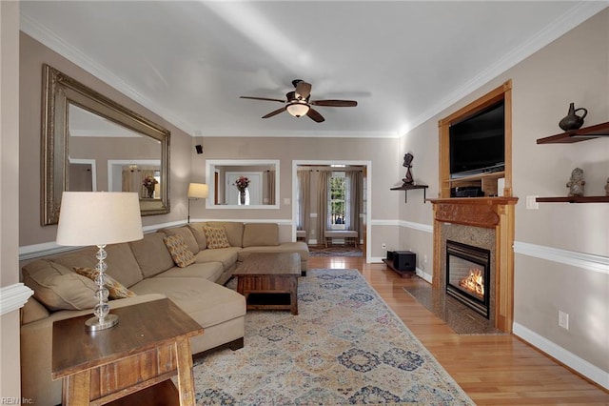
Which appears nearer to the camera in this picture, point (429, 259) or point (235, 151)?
point (429, 259)

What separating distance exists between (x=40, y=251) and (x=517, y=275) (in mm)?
4252

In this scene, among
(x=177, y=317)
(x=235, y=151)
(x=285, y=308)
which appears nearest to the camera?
(x=177, y=317)

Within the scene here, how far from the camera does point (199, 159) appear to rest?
5.44m

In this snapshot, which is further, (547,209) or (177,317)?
(547,209)

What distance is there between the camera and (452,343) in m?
2.44

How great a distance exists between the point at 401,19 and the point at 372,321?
2792 millimetres

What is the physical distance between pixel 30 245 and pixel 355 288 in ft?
11.7

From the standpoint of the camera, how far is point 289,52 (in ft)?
8.31

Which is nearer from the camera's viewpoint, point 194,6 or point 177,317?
point 177,317

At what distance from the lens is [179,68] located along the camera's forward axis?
2.87 meters

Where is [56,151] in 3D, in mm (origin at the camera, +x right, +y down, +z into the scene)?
(-2179, -456, 2361)

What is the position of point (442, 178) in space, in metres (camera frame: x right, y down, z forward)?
(2.01, -0.35, 3.89)

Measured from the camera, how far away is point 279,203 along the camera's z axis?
217 inches

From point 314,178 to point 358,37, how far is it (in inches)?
237

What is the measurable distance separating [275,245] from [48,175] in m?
3.35

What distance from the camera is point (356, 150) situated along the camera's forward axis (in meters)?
5.50

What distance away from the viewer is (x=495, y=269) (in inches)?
110

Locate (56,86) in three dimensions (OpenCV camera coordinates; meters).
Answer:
(-2.17, -1.02, 2.35)

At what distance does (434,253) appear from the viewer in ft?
13.0

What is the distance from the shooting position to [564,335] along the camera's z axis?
2.10 metres

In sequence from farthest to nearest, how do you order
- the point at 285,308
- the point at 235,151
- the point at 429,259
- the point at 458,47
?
the point at 235,151 → the point at 429,259 → the point at 285,308 → the point at 458,47

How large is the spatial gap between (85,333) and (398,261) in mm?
4283
